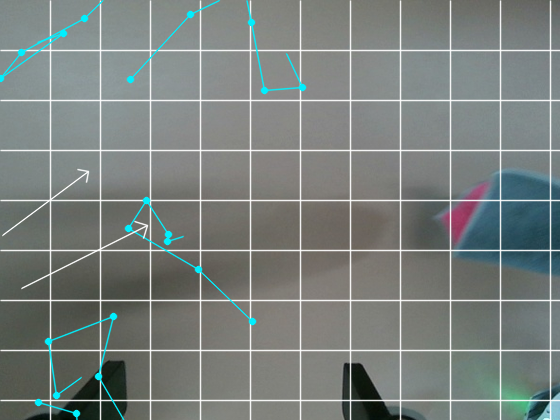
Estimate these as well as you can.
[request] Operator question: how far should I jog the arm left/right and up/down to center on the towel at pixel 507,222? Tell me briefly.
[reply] Move 0.30m to the right and 0.05m up.
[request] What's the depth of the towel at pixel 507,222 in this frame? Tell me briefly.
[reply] Roughly 0.43m.
